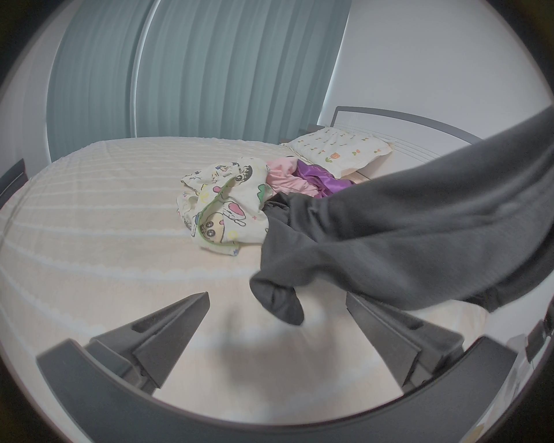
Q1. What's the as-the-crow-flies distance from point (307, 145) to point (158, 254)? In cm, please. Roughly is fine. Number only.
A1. 100

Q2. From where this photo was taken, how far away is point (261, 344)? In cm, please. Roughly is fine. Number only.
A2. 12

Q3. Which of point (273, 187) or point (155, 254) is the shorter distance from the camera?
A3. point (155, 254)

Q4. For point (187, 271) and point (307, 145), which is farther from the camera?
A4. point (307, 145)

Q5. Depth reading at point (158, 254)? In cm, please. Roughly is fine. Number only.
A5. 17

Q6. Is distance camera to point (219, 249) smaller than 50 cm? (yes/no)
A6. Yes

